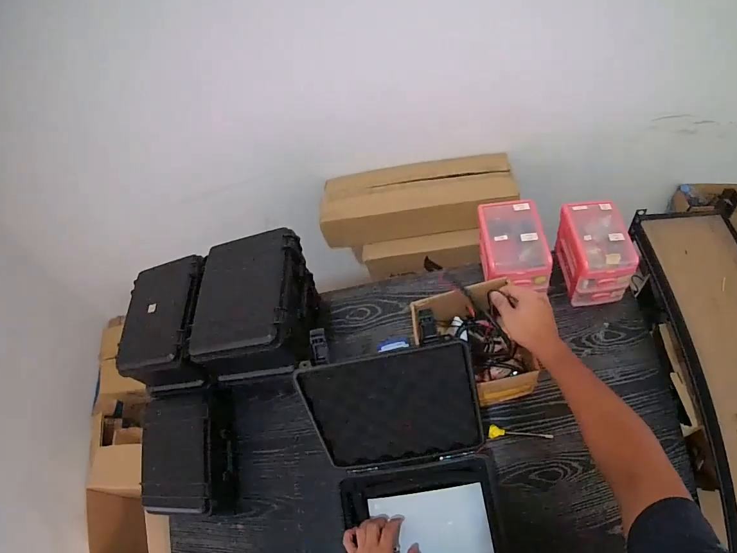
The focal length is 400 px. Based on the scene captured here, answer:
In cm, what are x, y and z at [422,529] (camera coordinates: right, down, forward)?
(7.6, 43.4, 57.6)

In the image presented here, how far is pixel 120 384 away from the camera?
1535 mm

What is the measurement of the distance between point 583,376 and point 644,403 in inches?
14.39

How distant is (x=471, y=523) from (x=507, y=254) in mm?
516

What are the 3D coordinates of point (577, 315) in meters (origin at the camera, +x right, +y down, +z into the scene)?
(0.461, 0.081, 0.783)

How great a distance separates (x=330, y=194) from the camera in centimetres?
119.2

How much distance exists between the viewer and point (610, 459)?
0.368 metres

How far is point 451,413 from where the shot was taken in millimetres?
588

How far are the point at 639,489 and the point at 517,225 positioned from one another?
0.617 metres

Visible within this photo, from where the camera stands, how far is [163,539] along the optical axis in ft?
2.380

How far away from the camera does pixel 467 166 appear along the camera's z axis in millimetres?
1125

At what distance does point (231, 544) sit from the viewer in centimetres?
66.8

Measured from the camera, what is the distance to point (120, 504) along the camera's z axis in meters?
0.975

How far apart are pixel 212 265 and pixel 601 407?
0.769 m

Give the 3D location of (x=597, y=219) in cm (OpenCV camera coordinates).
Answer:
(48.2, -13.2, 73.4)

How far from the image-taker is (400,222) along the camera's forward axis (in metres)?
1.104

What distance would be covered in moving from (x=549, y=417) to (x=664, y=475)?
0.394m
